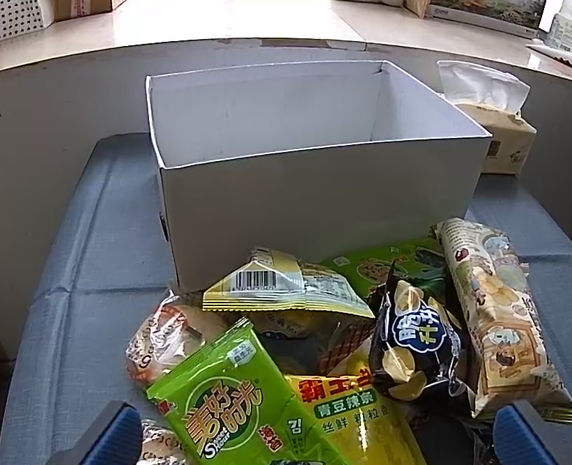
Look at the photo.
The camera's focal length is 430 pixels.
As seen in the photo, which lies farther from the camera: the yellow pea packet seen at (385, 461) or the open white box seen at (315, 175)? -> open white box
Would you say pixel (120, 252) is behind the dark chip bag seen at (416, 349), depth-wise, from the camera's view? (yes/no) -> yes
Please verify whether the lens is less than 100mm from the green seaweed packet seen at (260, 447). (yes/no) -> no
